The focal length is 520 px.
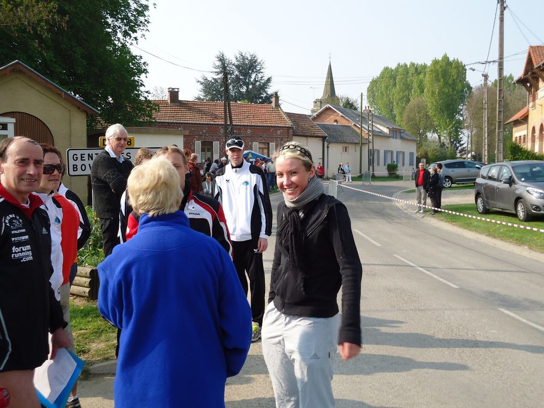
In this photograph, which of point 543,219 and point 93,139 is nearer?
point 543,219

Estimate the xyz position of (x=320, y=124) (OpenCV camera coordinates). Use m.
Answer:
(6.17, -10.15, 65.88)

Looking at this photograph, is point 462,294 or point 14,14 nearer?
point 462,294

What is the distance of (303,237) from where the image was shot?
306 centimetres

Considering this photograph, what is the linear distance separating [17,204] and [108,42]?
90.0 ft

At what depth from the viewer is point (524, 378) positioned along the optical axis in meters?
4.69

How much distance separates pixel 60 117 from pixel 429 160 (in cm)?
6415

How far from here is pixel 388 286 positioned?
855 cm

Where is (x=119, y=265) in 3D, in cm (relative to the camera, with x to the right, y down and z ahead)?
(-67, 27, 226)

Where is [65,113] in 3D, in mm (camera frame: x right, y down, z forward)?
(-7659, -3340, 19109)

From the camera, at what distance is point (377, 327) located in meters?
6.28

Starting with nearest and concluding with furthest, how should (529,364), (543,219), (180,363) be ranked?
(180,363)
(529,364)
(543,219)

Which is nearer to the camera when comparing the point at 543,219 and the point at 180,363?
the point at 180,363

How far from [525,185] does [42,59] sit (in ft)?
69.2

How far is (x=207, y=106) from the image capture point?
172 feet

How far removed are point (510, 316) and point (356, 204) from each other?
60.2 feet

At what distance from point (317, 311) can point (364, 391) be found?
6.03 ft

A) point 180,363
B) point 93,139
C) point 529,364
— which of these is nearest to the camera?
point 180,363

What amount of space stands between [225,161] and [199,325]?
79.2 feet

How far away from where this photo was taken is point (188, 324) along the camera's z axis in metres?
2.27

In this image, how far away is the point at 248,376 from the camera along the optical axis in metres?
4.75

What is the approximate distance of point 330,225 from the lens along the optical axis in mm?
3016

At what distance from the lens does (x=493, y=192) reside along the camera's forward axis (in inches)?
696
